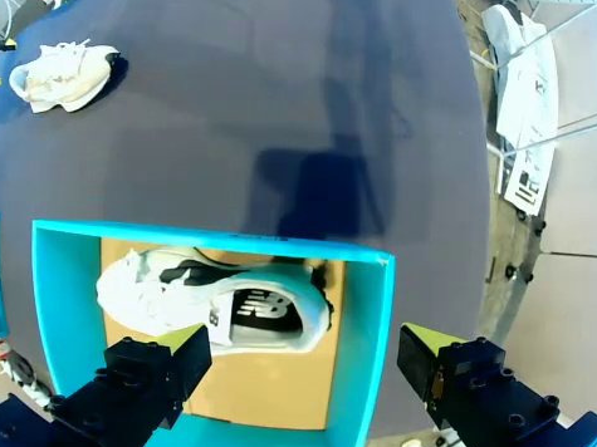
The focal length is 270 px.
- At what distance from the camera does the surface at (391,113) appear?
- Roughly 0.343 metres
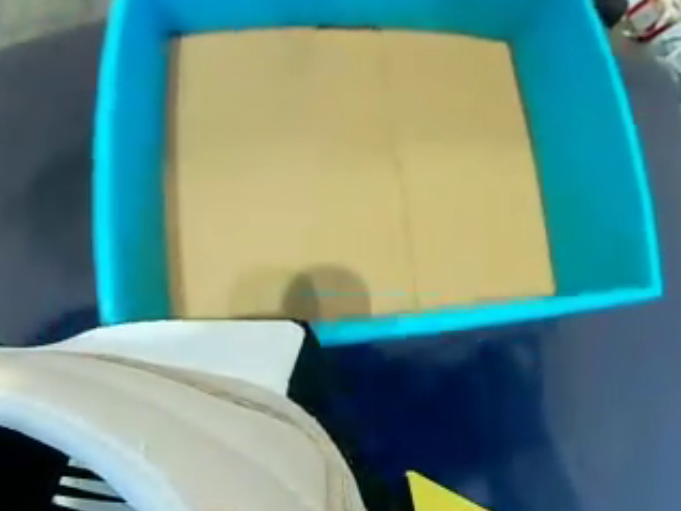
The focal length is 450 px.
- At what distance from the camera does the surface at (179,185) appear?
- Roughly 0.364 metres
